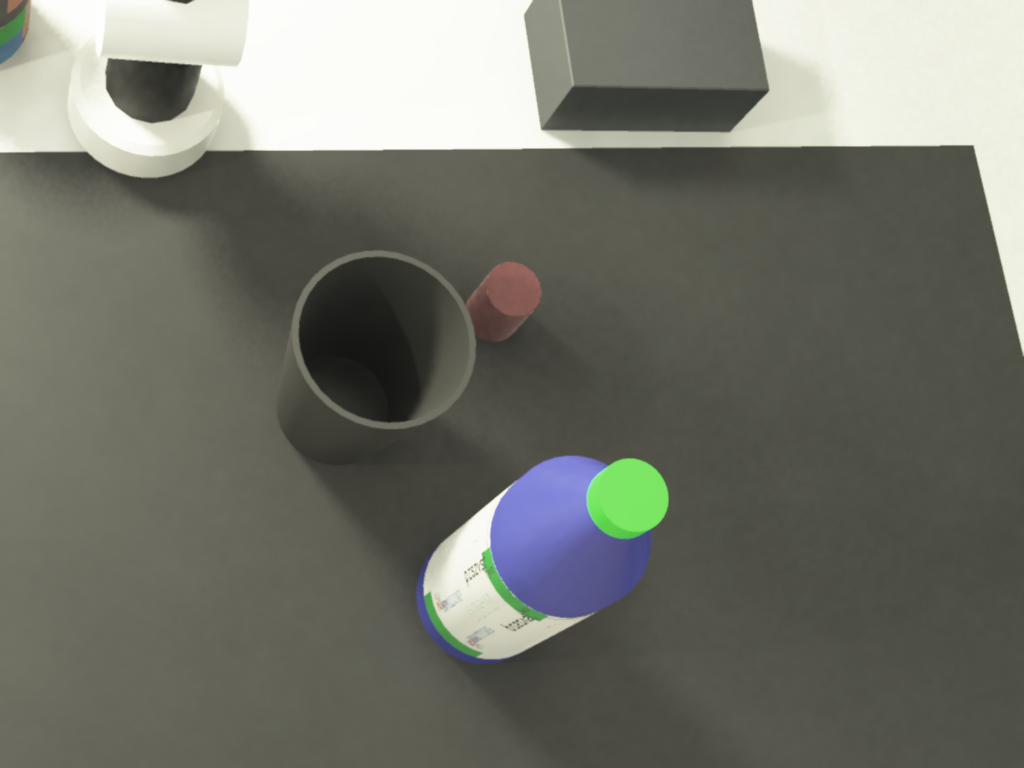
I want to know how far the cup located at (372, 356) is from the camera. Answer in a sentence.
The depth at the cup located at (372, 356) is 89.9 centimeters.

What's the camera's distance to the bottle located at (541, 557)? Answer in a sentence.
The range from the camera to the bottle located at (541, 557) is 73.6 centimeters.

In the actual world, the box located at (644, 64) is how far from the cylinder located at (503, 301)? Answer in a sentence.
The distance of the box located at (644, 64) from the cylinder located at (503, 301) is about 16.2 centimeters.

How much is the distance from the bottle located at (541, 557) to the cup located at (372, 356)? Answer in a sentence.
From the bottle located at (541, 557) to the cup located at (372, 356) it is 20.3 centimeters.

